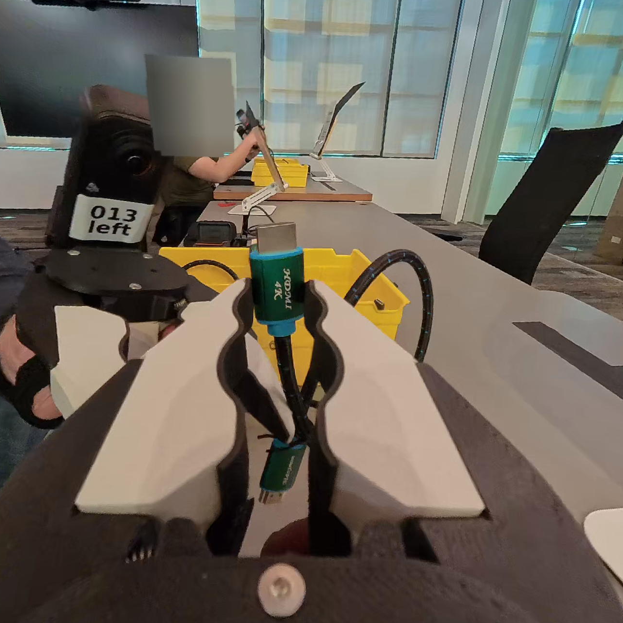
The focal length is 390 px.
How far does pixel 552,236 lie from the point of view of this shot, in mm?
1078 mm
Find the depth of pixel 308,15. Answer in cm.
439.5 cm
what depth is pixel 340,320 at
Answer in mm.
110 mm
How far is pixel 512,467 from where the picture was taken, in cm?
7.2 cm
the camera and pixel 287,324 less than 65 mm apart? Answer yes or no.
No
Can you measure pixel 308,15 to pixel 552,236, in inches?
178.8 in
